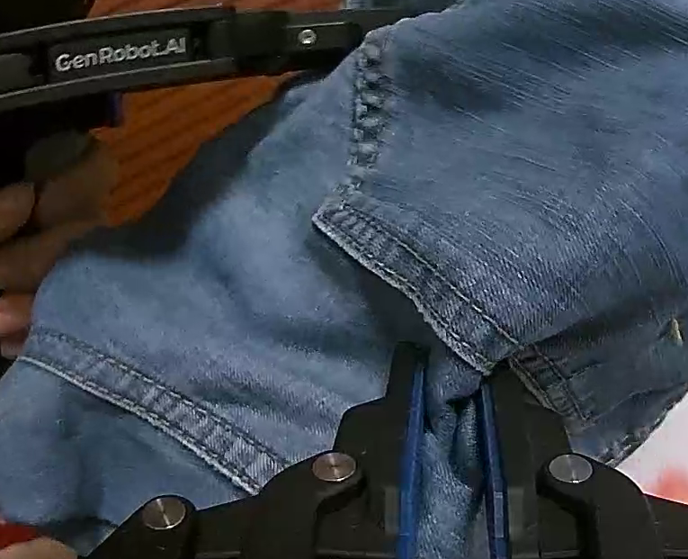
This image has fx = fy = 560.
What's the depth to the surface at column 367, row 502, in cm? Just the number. 7.8
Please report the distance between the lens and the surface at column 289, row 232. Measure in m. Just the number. 0.136
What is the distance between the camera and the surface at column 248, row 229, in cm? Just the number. 13.9
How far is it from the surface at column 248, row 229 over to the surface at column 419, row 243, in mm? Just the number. 48
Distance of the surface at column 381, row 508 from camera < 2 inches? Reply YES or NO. NO
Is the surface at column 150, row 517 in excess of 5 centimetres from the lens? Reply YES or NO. YES
